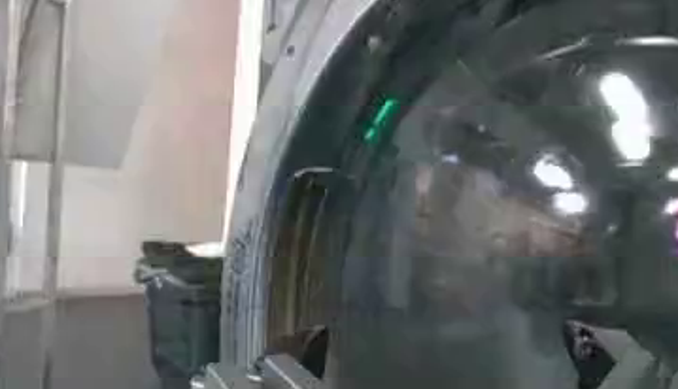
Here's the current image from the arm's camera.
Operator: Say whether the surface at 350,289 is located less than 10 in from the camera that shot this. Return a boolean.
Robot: False
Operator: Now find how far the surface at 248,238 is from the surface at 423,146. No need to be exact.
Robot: Close to 5 in.
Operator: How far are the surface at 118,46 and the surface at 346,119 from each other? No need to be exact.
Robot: Looks like 54 in.
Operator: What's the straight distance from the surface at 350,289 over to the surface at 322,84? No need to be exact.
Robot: ~6 in
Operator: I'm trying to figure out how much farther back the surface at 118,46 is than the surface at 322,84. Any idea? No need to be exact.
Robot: Looks like 49 in.
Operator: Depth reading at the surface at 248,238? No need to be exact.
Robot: 16 in from the camera.
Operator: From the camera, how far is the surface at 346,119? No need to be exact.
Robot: I'd estimate 16 in.
